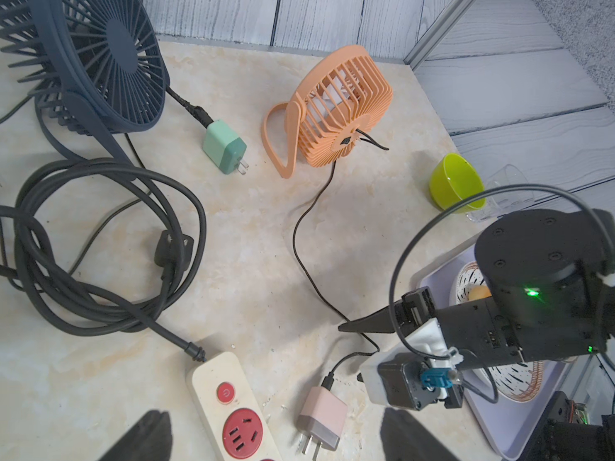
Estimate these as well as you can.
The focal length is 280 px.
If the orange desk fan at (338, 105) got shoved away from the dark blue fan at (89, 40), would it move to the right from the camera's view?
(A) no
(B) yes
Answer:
(B) yes
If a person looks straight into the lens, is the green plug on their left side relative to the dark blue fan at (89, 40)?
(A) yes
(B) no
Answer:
(A) yes
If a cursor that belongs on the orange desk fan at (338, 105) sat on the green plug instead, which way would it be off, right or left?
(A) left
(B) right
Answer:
(A) left
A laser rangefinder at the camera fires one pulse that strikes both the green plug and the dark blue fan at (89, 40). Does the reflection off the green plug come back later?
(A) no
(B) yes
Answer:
(B) yes
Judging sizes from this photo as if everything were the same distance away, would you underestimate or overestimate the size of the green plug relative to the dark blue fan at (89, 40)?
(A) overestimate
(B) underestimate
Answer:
(B) underestimate
